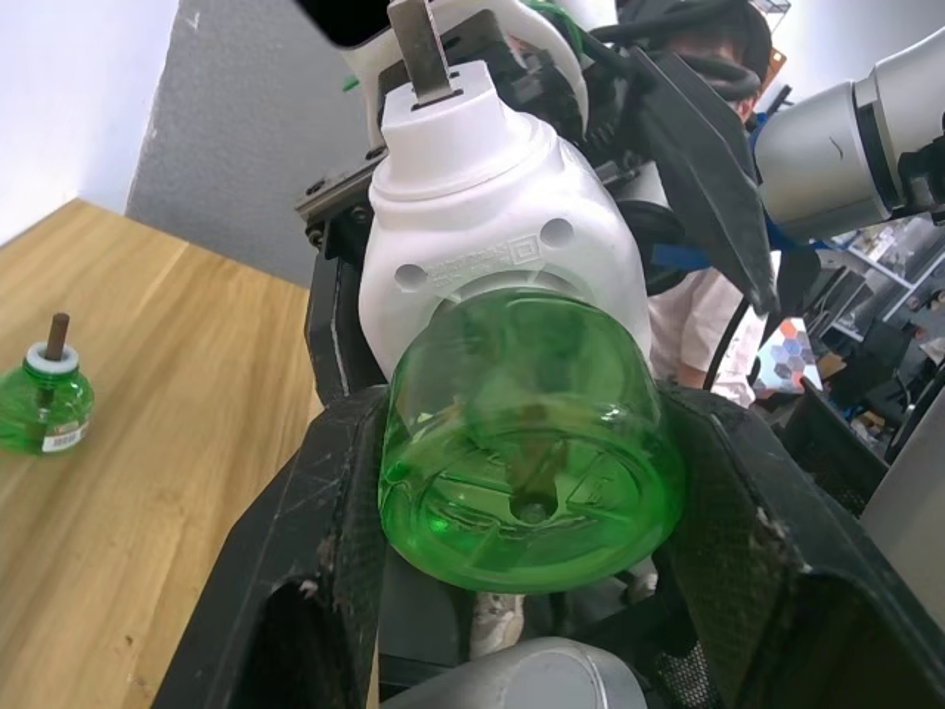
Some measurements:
1. is the green liquid bottle thinner than 1 in across
Reply YES or NO.
NO
2. What distance separates the green liquid bottle from the camera?
3.0 in
